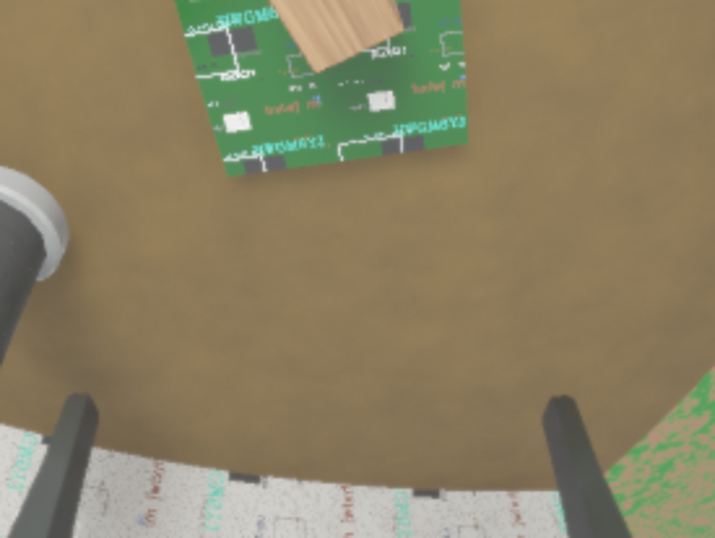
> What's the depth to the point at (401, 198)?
38.1 cm or so.
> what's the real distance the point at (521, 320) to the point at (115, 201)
Just about 30.6 cm.
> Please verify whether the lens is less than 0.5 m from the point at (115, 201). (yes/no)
yes
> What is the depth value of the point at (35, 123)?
It's roughly 32.9 cm from the lens.
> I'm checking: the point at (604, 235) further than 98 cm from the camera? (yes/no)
no
